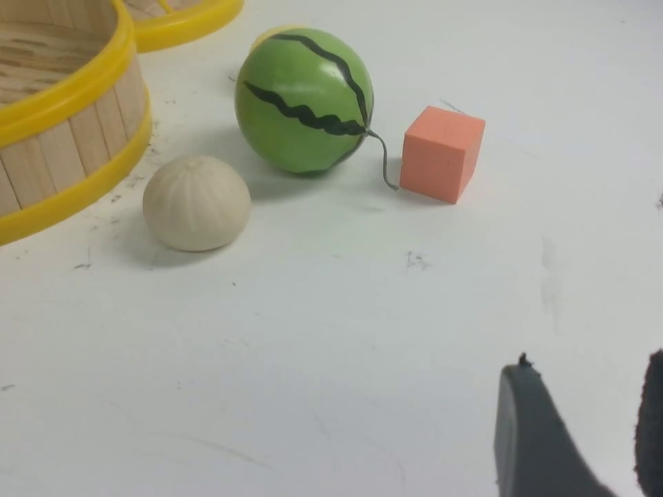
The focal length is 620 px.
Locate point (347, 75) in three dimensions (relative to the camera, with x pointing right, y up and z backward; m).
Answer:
(0.008, 0.088, -0.319)

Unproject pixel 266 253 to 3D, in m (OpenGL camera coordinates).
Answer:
(-0.033, -0.003, -0.313)

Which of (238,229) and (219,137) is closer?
(238,229)

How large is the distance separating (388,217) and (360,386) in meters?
0.11

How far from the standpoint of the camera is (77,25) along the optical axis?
16.71 inches

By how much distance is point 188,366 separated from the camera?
0.866ft

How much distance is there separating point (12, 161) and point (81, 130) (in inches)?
1.41

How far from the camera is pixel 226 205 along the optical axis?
11.85 inches

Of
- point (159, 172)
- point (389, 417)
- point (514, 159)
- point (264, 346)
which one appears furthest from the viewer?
point (514, 159)

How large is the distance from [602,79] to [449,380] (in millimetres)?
289

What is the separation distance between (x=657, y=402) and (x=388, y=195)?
0.820ft

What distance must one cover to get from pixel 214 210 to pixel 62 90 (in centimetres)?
9.3

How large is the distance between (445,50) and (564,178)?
166 mm

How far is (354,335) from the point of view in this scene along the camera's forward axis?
276 mm

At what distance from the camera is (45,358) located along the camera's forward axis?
0.877 ft

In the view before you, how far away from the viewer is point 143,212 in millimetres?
310

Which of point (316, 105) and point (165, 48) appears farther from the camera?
point (165, 48)

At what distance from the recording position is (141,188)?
0.35 metres

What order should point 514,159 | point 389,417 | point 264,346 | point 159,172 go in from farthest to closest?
point 514,159 → point 159,172 → point 264,346 → point 389,417

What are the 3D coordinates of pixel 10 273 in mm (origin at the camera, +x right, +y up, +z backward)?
(-153, -12, -304)

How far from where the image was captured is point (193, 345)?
0.27m

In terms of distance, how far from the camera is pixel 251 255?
1.026ft

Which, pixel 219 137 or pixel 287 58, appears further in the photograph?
pixel 219 137
